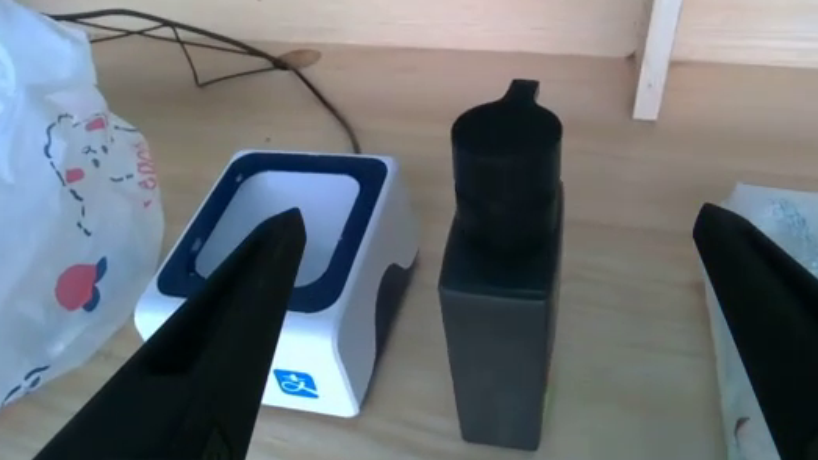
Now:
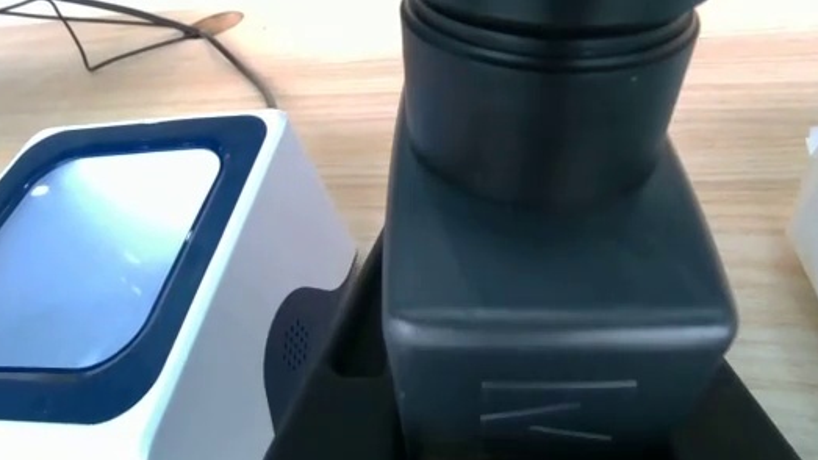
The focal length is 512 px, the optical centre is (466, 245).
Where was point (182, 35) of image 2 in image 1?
[271, 65]
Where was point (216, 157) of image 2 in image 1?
[357, 182]
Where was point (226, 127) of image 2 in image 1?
[362, 164]
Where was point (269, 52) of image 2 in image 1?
[348, 92]
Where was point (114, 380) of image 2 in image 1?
[317, 294]
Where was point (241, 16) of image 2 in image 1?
[319, 55]
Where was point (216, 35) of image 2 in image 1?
[301, 69]
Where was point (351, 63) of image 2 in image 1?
[412, 110]
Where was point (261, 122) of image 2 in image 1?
[384, 164]
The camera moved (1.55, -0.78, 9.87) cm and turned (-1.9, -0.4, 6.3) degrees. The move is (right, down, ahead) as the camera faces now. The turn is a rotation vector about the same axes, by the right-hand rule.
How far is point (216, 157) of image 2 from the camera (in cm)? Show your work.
Match in image 1: (357, 182)
Lens distortion: small
Corrected for the turn = (357, 182) rotated by (1.9, 0.4, -6.3) degrees = (353, 177)
Parallax in x = 353 - 216 = 137 px
Pixels from centre = 353 - 466 = -113 px
Depth = (focal length * move right - pixels from centre * move ahead) / parallax = (512 * 1.55 - (-113) * 9.87) / 137 = (793.6 - (-1115.31)) / 137 = 1908.91 / 137 = 13.9 cm
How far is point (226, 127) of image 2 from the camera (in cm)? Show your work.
Match in image 1: (362, 164)
Lens distortion: small
Corrected for the turn = (362, 164) rotated by (1.9, 0.4, -6.3) degrees = (356, 158)
Parallax in x = 356 - 226 = 130 px
Pixels from centre = 356 - 466 = -110 px
Depth = (focal length * move right - pixels from centre * move ahead) / parallax = (512 * 1.55 - (-110) * 9.87) / 130 = (793.6 - (-1085.7)) / 130 = 1879.3 / 130 = 14.5 cm
